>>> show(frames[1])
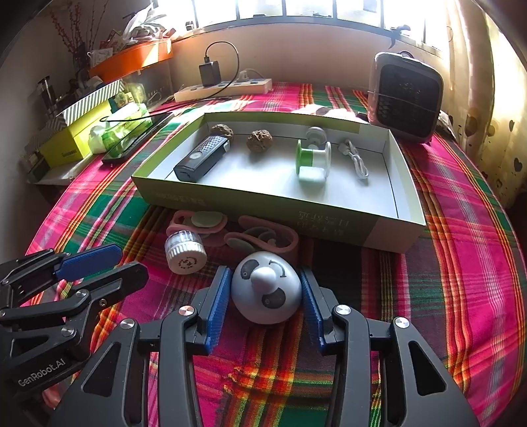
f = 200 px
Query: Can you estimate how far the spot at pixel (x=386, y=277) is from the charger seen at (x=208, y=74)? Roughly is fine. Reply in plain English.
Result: The actual distance between the charger seen at (x=208, y=74) and the spot at pixel (x=386, y=277) is close to 21 inches.
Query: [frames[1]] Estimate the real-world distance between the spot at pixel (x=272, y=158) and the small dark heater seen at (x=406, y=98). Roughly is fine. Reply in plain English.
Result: Taking depth into account, the spot at pixel (x=272, y=158) and the small dark heater seen at (x=406, y=98) are 9 inches apart.
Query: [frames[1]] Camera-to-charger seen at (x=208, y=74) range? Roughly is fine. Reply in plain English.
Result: In camera coordinates, the charger seen at (x=208, y=74) has a depth of 16 inches.
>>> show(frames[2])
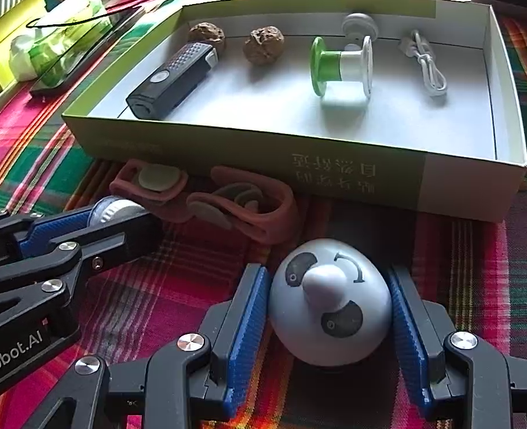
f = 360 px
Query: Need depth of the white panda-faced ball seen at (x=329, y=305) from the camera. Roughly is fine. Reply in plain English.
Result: The depth of the white panda-faced ball seen at (x=329, y=305) is 4 inches.
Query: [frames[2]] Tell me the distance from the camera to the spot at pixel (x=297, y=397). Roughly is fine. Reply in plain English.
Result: The distance from the camera to the spot at pixel (x=297, y=397) is 4 inches.
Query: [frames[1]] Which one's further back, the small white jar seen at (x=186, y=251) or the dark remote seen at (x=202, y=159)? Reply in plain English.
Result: Ranking the small white jar seen at (x=186, y=251) and the dark remote seen at (x=202, y=159) by depth, the farther comes out as the dark remote.
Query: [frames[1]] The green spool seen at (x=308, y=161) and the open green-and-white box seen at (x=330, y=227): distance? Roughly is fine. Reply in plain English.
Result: The open green-and-white box seen at (x=330, y=227) lies at a distance from the green spool seen at (x=308, y=161) of about 3 inches.
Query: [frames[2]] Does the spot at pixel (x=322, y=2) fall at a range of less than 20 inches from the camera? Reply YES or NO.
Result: YES
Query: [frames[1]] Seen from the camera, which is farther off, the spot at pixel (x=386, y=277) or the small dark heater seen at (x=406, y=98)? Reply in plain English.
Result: Of the spot at pixel (x=386, y=277) and the small dark heater seen at (x=406, y=98), the more distant from the viewpoint is the small dark heater seen at (x=406, y=98).
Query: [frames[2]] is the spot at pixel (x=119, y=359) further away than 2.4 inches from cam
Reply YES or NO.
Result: YES
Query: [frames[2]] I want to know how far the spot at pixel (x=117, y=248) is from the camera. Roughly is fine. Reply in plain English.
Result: The estimated depth of the spot at pixel (x=117, y=248) from the camera is 5 inches.
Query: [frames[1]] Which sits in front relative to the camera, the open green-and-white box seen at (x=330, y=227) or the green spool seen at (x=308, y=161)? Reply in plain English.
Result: Looking at the open green-and-white box seen at (x=330, y=227) and the green spool seen at (x=308, y=161), what sits nearer the lens is the open green-and-white box.
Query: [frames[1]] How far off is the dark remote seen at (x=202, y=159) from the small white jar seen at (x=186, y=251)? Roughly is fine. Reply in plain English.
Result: The segment joining the small white jar seen at (x=186, y=251) and the dark remote seen at (x=202, y=159) has a length of 4 inches.
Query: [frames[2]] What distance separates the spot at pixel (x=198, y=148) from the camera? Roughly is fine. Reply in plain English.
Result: The distance between the lens and the spot at pixel (x=198, y=148) is 6 inches.
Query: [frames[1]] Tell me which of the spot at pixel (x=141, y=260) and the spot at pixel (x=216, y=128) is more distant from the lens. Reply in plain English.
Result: Of the spot at pixel (x=141, y=260) and the spot at pixel (x=216, y=128), the camera is farther from the spot at pixel (x=216, y=128).
